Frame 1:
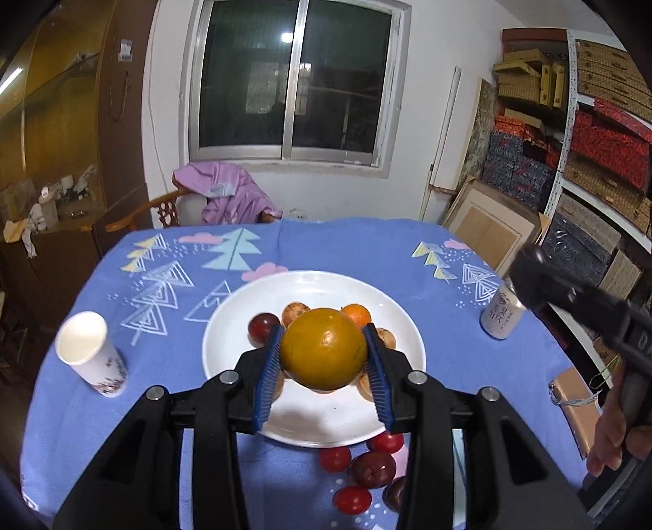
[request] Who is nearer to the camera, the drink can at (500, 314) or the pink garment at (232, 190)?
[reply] The nearer one is the drink can.
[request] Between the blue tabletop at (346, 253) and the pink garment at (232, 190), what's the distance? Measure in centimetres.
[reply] Just about 67.6 cm.
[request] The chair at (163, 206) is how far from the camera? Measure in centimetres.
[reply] I'd say 96.0 cm.
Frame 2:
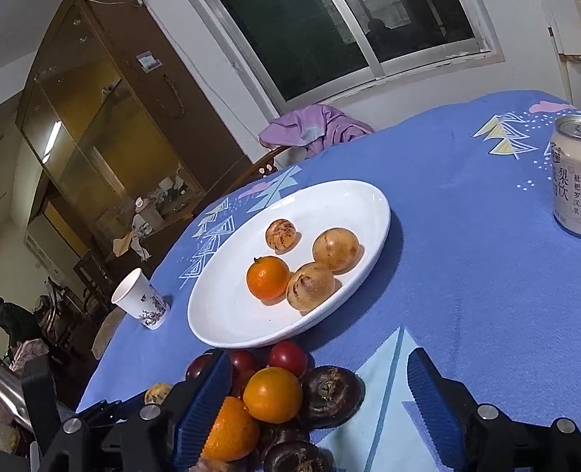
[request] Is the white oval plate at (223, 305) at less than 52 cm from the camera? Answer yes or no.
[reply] yes
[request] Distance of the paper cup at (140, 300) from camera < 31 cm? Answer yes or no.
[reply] no
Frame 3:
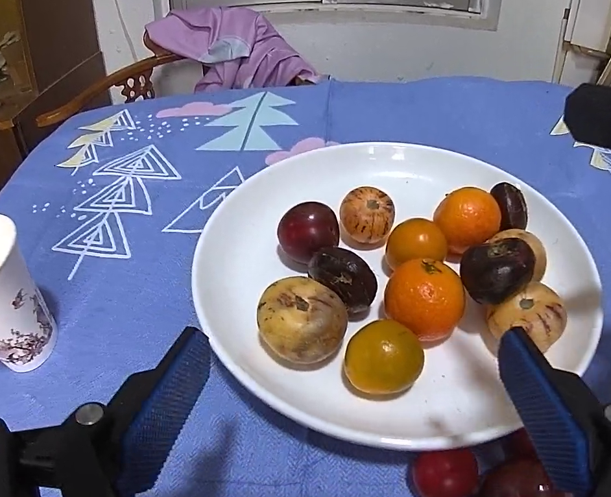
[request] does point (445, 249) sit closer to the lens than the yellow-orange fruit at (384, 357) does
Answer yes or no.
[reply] no
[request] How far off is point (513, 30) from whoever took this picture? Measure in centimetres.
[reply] Point (513, 30) sits about 111.8 cm away.
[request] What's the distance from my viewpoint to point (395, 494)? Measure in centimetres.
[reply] Depth: 16.1 cm.
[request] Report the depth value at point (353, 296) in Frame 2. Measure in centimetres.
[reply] It's roughly 25.6 cm from the lens.
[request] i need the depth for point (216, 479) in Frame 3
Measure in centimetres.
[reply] Its depth is about 17.1 cm.
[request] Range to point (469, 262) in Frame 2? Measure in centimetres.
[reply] Roughly 21.3 cm from the viewpoint.
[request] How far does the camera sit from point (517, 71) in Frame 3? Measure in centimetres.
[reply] Roughly 121.7 cm from the viewpoint.
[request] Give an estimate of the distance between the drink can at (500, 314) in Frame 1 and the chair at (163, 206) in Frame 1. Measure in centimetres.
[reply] 124.8 cm or so.
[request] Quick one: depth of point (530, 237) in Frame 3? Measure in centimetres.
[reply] 22.3 cm or so.
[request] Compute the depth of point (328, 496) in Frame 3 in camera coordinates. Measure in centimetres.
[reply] 16.3 cm from the camera.
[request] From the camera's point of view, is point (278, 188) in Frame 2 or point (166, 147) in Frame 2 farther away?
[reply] Farther: point (166, 147) in Frame 2
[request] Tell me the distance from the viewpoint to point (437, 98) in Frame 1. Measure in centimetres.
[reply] Estimated at 109.3 cm.
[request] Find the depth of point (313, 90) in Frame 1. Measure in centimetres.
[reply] It's roughly 112.7 cm from the lens.
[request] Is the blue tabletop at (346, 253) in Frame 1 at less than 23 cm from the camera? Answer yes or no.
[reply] no
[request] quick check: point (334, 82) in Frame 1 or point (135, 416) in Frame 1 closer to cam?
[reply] Point (135, 416) in Frame 1 is nearer.
